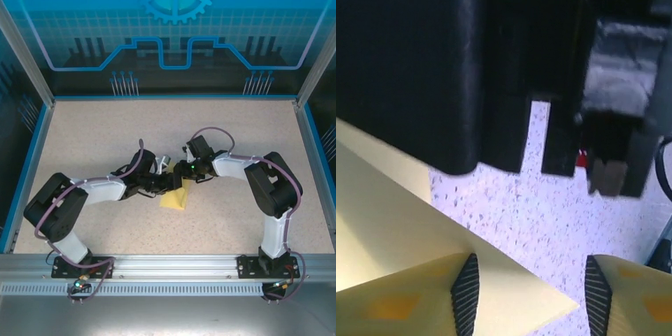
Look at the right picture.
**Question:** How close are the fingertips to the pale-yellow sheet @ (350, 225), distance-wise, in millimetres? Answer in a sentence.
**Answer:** The pale-yellow sheet @ (350, 225) lies roughly 74 millimeters from the fingertips.

